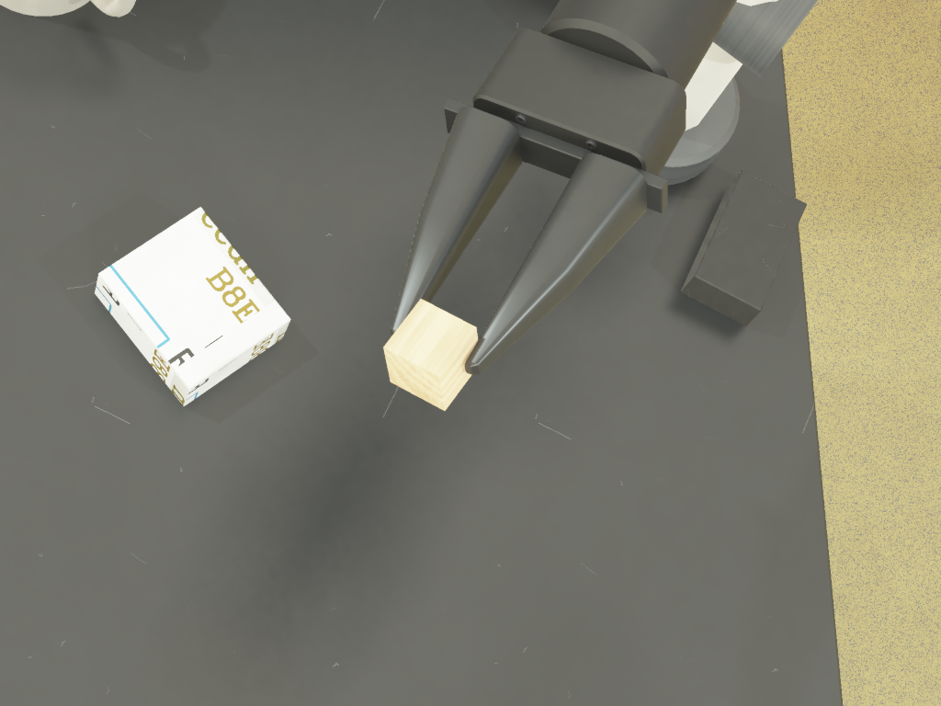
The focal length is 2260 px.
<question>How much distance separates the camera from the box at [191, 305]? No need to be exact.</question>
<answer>roughly 4 ft</answer>
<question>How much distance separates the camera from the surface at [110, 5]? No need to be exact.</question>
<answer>roughly 4 ft</answer>
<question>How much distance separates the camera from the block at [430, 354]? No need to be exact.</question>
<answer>roughly 3 ft</answer>
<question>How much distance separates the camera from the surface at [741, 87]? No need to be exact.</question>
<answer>roughly 5 ft</answer>
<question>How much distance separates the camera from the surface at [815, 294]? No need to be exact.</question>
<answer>roughly 8 ft</answer>
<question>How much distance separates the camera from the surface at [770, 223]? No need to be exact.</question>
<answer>roughly 4 ft</answer>
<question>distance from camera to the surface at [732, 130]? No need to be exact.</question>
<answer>roughly 4 ft</answer>
